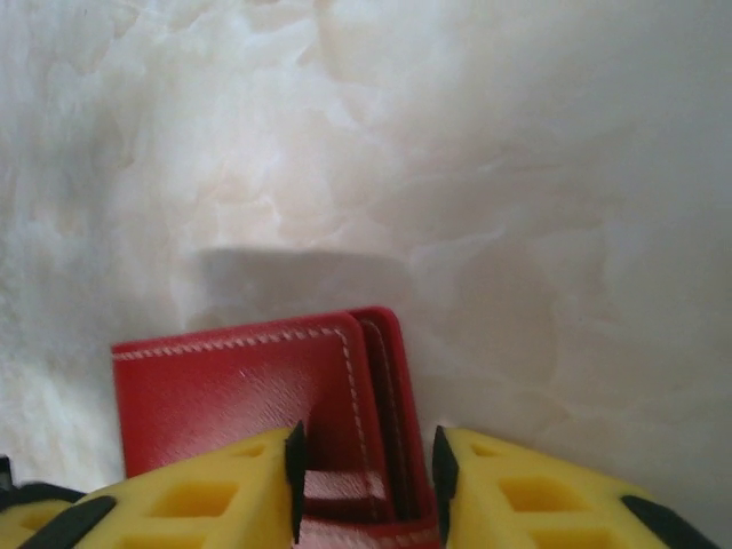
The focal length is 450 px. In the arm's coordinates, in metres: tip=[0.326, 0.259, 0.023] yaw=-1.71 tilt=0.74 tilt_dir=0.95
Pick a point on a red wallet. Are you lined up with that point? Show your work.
Red wallet: pixel (201, 391)
Spot straight below the gripper: (369, 449)
Error right in the image ≈ -0.043 m
Error up in the image ≈ 0.005 m
Image right, in the arm's axes = (cos(yaw), sin(yaw)) = (cos(-1.71), sin(-1.71)) = (-0.139, -0.990)
Image up, in the arm's axes = (-sin(yaw), cos(yaw)) = (0.990, -0.139)
Move = error right × image right + error up × image up = -0.043 × (-0.139, -0.990) + 0.005 × (0.990, -0.139) = (0.011, 0.042) m
Goal = tip + move = (0.326, 0.259) + (0.011, 0.042) = (0.337, 0.301) m
Length of the move = √(0.011² + 0.042²) = 0.043 m
Lined up (within 0.02 m)? 0.043 ≥ 0.02, so no
